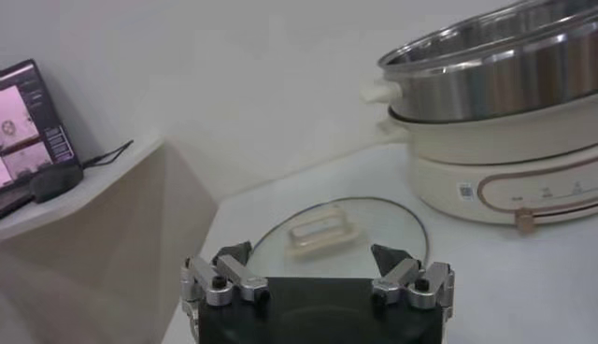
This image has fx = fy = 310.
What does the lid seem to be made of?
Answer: It seems to be clear glass with a cream-colored handle.
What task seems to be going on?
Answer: The gripper seems to be reaching toward the lid lying on the table, perhaps to pick it up.
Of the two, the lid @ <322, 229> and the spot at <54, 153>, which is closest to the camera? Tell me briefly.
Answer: The lid @ <322, 229> is nearer the lens.
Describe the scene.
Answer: A two-fingered gripper faces a white tabletop where a clear lid with a pale handle lies flat. To the right is a cream electric cooker with a shiny steel pot section on top. On the left, a screen and a dark device sit on a white surface in front of a plain wall.
